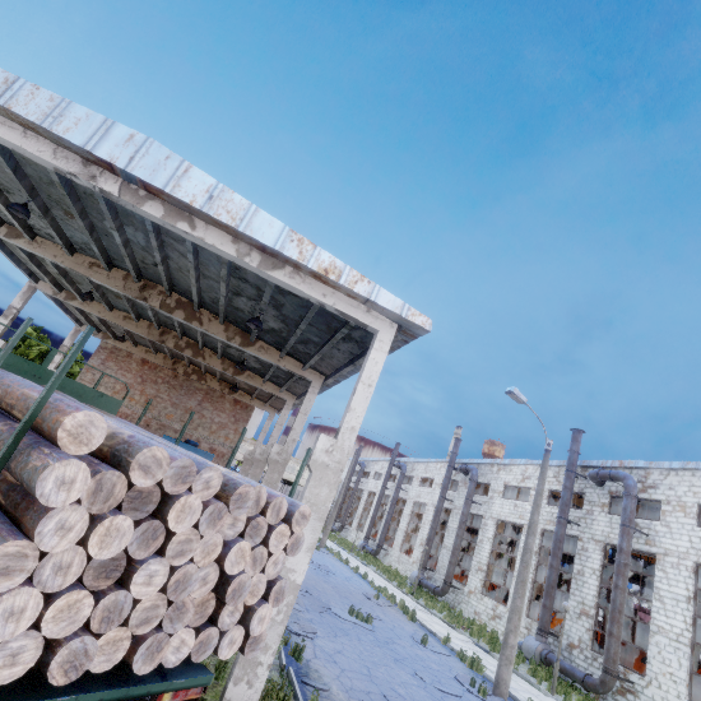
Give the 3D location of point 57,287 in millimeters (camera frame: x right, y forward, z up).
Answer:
(-13361, 18992, 2888)

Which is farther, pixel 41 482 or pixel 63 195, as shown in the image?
pixel 63 195

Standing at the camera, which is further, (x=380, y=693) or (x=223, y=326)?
(x=223, y=326)

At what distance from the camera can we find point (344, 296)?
9533mm

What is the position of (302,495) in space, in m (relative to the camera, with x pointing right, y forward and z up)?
(-0.97, 8.32, -2.94)

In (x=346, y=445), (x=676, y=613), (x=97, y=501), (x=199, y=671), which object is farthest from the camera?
(x=676, y=613)

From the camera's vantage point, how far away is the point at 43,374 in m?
7.69

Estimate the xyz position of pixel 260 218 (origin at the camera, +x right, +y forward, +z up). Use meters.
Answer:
(-1.94, 8.90, 2.86)

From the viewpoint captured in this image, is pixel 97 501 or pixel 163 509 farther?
pixel 163 509

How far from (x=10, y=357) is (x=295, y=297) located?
6.11 m

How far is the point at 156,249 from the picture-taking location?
11753 millimetres

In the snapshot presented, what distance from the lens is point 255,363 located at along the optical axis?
775 inches

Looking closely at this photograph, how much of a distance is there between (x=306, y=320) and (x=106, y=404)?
517 centimetres

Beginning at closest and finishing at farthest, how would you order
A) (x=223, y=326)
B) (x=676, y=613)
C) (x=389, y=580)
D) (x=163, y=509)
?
(x=163, y=509), (x=223, y=326), (x=676, y=613), (x=389, y=580)

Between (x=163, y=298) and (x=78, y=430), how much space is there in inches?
516

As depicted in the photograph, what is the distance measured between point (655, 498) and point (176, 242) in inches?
953

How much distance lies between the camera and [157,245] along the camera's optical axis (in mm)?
11539

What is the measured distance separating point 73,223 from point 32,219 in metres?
1.85

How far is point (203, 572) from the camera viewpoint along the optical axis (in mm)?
4055

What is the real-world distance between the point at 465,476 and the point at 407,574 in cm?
1003

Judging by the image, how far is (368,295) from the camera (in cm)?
929

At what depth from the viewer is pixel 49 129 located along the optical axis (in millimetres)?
7977

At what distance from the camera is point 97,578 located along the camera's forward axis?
3.30m
